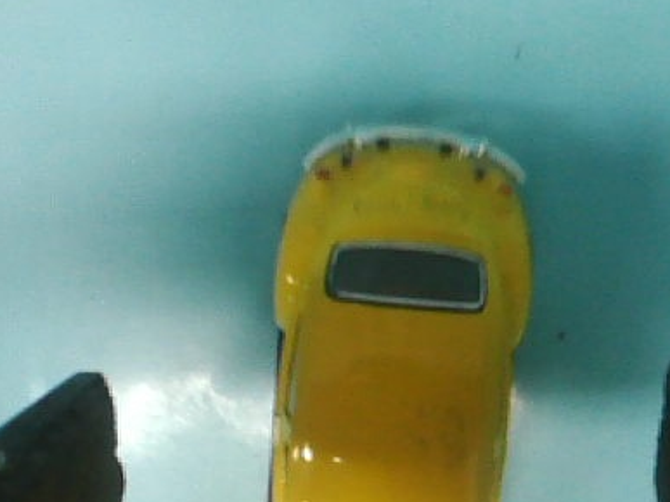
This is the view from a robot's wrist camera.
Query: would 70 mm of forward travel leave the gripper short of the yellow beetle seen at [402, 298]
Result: no
